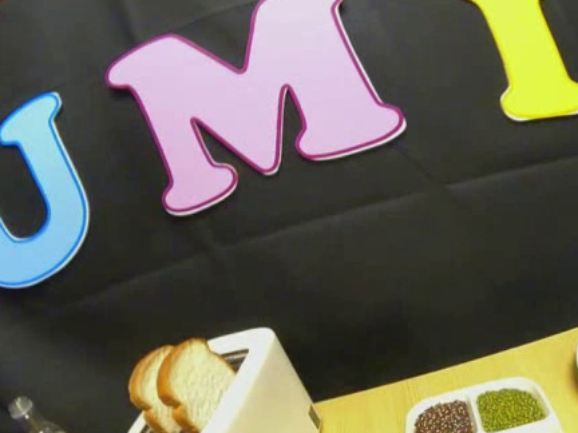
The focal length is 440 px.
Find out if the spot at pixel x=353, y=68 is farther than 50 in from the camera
No.
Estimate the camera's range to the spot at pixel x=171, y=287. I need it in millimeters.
603 mm.
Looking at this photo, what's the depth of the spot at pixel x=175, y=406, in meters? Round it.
0.32 m.
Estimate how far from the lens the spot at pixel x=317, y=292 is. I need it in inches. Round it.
24 in.
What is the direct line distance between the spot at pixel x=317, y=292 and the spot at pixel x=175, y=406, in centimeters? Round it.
32 cm.
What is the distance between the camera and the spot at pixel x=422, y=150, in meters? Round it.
0.57 m.
